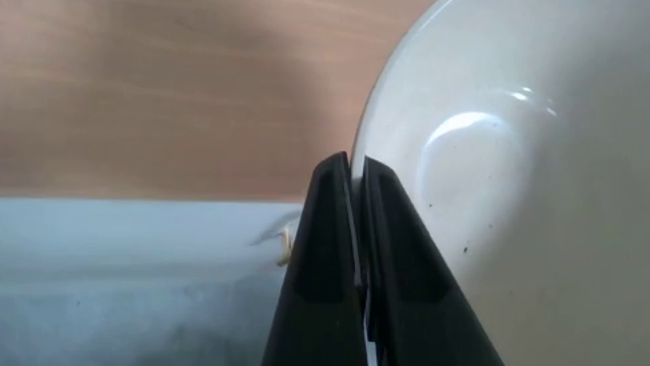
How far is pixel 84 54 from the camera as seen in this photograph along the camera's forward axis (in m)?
0.240

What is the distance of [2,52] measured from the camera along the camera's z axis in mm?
223

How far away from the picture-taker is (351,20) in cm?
33.1

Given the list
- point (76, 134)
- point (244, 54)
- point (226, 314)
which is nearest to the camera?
point (76, 134)

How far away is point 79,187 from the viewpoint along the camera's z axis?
21.4cm

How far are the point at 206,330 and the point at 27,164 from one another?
31.10 inches

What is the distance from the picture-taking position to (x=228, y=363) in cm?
92.1

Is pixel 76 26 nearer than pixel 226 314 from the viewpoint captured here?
Yes

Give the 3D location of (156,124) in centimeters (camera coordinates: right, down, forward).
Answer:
(-9.4, -3.2, 24.1)

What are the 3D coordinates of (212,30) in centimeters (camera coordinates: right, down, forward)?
(-7.2, -9.7, 27.9)

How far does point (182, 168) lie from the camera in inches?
9.36

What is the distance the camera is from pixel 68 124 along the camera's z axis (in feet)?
0.730

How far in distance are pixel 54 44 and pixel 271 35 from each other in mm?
129

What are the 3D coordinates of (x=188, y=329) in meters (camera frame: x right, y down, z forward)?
(-0.289, 0.310, 0.906)

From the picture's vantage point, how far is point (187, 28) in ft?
0.893

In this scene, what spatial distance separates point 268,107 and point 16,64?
0.135m

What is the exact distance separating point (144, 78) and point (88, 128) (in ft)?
0.145

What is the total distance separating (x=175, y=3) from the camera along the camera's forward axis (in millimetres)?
276

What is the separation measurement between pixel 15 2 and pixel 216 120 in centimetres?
12.4

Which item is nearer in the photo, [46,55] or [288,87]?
[46,55]

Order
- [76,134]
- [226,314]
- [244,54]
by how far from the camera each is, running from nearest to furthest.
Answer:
[76,134] < [244,54] < [226,314]

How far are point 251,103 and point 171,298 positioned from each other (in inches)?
29.73

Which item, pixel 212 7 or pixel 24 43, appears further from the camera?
pixel 212 7
